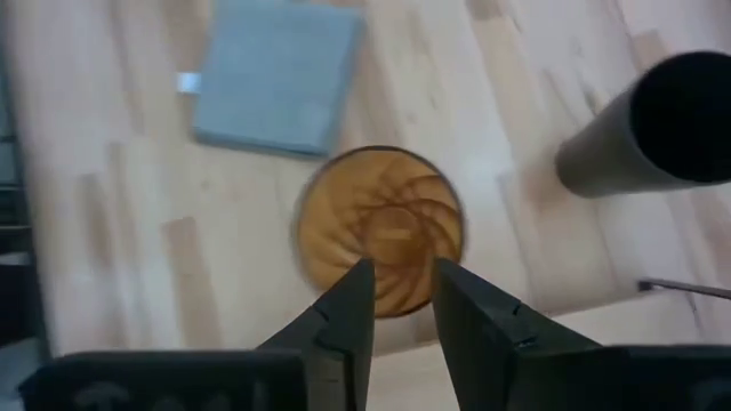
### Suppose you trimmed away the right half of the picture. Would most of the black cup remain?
no

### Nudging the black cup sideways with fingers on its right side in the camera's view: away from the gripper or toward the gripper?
toward the gripper

